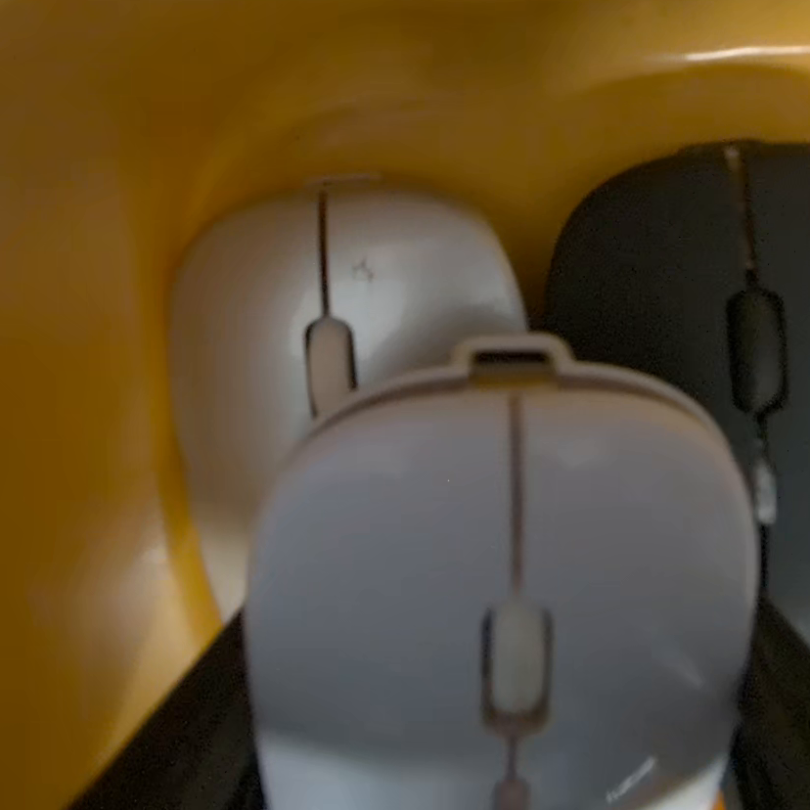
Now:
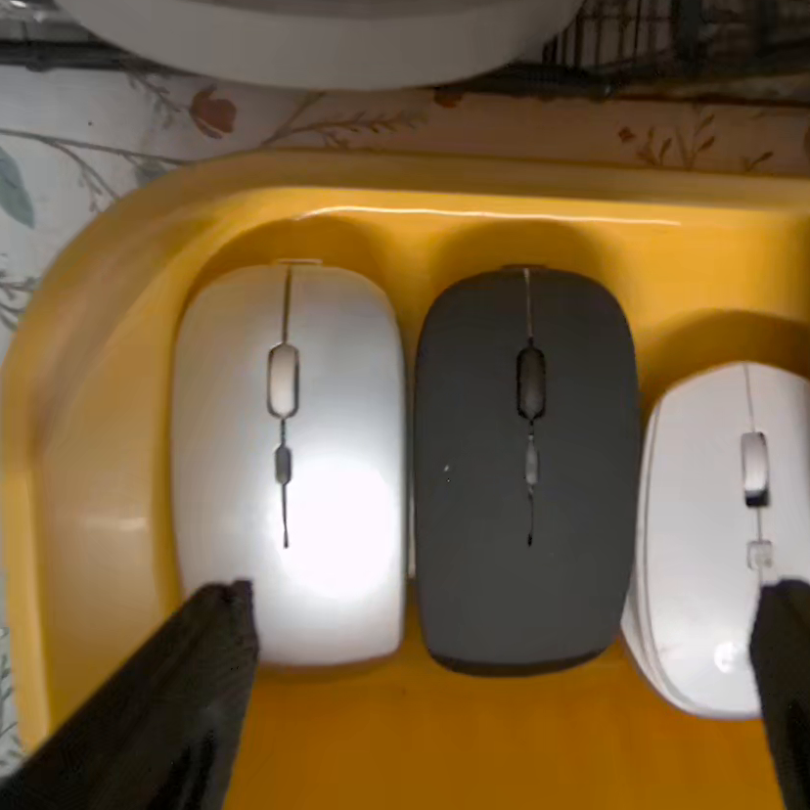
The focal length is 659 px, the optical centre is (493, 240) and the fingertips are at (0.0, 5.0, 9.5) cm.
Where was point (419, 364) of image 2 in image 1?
[550, 332]
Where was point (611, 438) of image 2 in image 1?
out of view
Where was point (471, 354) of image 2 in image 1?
[639, 307]
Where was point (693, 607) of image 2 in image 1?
out of view
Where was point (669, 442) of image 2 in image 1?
out of view
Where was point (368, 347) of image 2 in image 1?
[465, 312]
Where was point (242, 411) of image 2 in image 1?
[269, 429]
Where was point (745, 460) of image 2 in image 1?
out of view
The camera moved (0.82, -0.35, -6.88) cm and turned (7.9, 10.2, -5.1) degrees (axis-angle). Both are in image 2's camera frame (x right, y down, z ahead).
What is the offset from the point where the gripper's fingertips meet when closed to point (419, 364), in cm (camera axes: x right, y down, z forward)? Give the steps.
In image 1: (550, 332)
Lens distortion: small
Without the rotation = (550, 332) rotated by (-7.9, -10.2, 5.1) degrees = (419, 427)
Parallax in y = 427 - 364 = 63 px
Pixels from centre = 427 - 240 = 187 px
Depth = (focal length × move down - pixels from centre × move ahead) / parallax = (659 × (-0.35) - 187 × (-6.88)) / 63 = (-230.65 - (-1286.56)) / 63 = 1055.91 / 63 = 16.8 cm
Right of the camera ≈ -1.9 cm
Down from the camera ≈ 3.0 cm
Offset = (right, down, depth) - fingertips = (-1.9, 3.0, 16.8) - (0.0, 5.0, 9.5) = (-1.9, -2.0, 7.3) cm
Would the fingertips close on that exact spot? no
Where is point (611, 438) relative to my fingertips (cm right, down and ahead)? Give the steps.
In image 1: out of view, so can't triangulate
Depth ≈ 16.1 cm
Right of the camera ≈ 2.9 cm
Down from the camera ≈ 4.5 cm
Offset = (right, down, depth) - fingertips = (2.9, 4.5, 16.1) - (0.0, 5.0, 9.5) = (2.9, -0.5, 6.6) cm
Would the fingertips close on that exact spot? no
